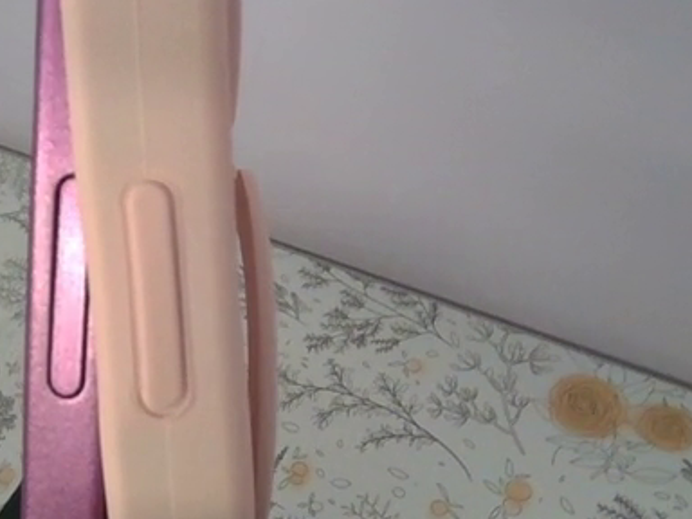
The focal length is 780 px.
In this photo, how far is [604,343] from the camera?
0.468m

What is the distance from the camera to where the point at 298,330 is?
19.36 inches

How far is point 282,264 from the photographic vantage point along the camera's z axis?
527 millimetres

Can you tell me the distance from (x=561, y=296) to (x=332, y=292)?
0.457ft

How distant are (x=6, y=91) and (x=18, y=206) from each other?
89 mm

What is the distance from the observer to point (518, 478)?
1.395 ft

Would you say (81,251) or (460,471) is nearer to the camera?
(81,251)

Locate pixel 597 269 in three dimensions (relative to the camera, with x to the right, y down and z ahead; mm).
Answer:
(127, 6, 426)

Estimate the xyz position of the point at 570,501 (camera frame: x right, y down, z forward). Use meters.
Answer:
(0.114, 0.126, 0.416)

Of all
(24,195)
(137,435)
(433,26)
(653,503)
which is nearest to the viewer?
(137,435)

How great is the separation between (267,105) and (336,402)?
0.177m

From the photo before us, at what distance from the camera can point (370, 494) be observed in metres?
0.422

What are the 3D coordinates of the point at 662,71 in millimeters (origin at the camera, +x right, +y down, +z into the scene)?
(120, -72, 325)

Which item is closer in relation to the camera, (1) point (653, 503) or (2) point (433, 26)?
(2) point (433, 26)

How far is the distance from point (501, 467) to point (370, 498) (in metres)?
0.073

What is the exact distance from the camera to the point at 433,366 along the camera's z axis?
47.1 centimetres

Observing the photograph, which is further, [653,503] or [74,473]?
[653,503]

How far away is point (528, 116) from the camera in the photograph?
0.370m

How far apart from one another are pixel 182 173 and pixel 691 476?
0.430 m

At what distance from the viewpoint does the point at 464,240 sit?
0.457 meters

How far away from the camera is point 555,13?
325 millimetres

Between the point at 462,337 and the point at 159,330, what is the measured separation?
0.438 meters

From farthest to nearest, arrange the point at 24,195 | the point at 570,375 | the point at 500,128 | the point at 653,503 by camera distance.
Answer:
the point at 24,195
the point at 570,375
the point at 653,503
the point at 500,128
